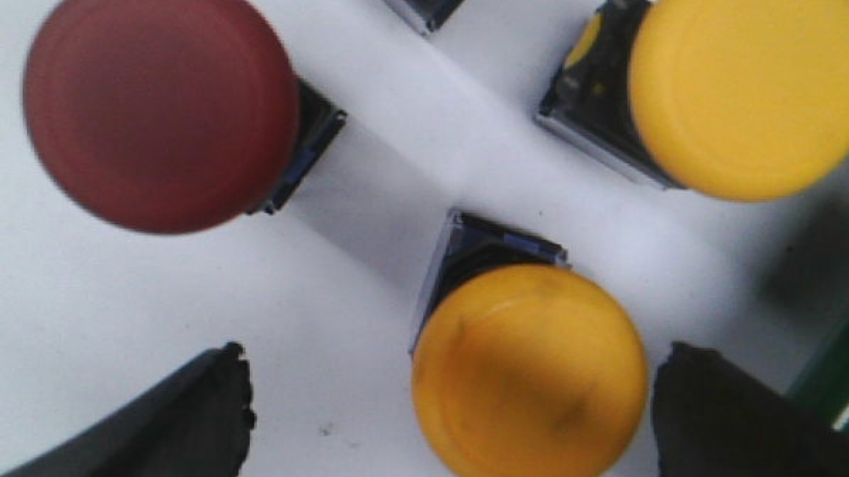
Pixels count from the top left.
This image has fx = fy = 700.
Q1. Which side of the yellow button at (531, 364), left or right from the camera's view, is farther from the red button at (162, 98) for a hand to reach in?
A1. right

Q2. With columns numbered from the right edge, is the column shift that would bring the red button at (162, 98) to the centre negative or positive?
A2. negative

